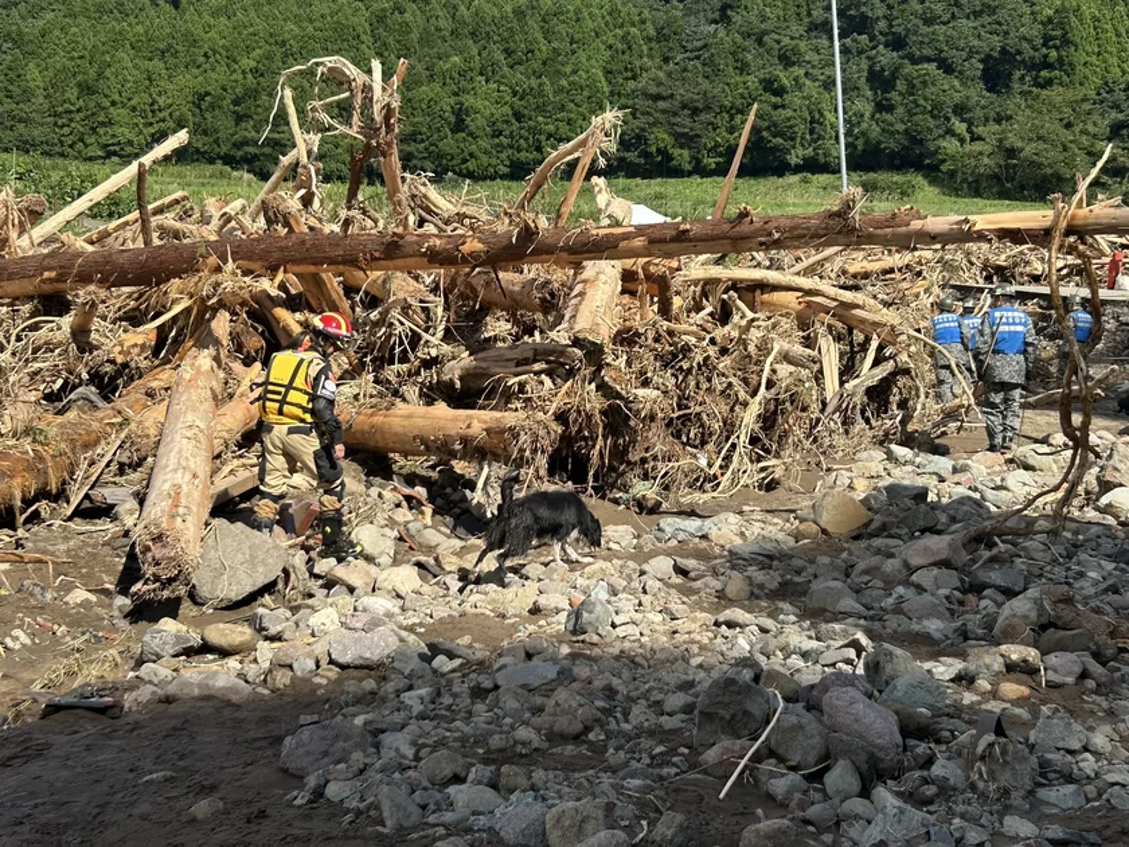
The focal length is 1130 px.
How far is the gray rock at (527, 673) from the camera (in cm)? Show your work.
Endpoints: (495, 675), (558, 675)
True size ~ 25.9 cm
Size in pixels = 558 - 495 = 63 px
Depth = focal length * true size / size in pixels = 1130 * 25.9 / 63 = 464.6 cm
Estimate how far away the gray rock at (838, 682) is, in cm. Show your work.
Endpoints: (809, 703), (873, 689)
True size ~ 24.4 cm
Size in pixels = sqrt((873 - 809)**2 + (703 - 689)**2) = 66 px
Depth = focal length * true size / size in pixels = 1130 * 24.4 / 66 = 417.8 cm
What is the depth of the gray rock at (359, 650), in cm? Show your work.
Endpoints: (327, 648), (400, 644)
True size ~ 31.6 cm
Size in pixels = sqrt((400 - 327)**2 + (648 - 644)**2) = 73 px
Depth = focal length * true size / size in pixels = 1130 * 31.6 / 73 = 489.2 cm
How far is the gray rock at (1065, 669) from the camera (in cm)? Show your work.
Endpoints: (1043, 667), (1084, 667)
True size ~ 16.1 cm
Size in pixels = 1084 - 1043 = 41 px
Depth = focal length * true size / size in pixels = 1130 * 16.1 / 41 = 443.7 cm
